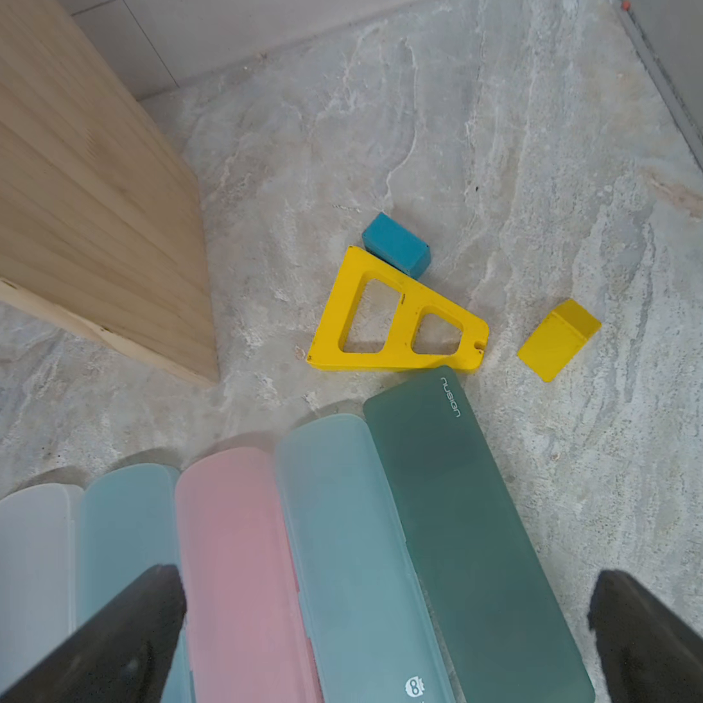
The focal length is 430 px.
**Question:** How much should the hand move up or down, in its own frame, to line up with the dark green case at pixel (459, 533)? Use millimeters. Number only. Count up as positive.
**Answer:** -138

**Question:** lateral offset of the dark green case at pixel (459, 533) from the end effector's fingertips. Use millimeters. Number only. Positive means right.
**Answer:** 46

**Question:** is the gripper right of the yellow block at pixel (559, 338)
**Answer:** No.

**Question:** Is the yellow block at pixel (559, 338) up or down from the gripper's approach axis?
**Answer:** down

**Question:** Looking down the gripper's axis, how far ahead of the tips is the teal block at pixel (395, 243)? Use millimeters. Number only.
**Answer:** 267

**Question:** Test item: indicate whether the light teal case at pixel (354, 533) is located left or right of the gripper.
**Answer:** left

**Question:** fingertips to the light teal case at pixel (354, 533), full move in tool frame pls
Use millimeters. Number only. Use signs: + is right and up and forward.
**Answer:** [-23, -149, 141]

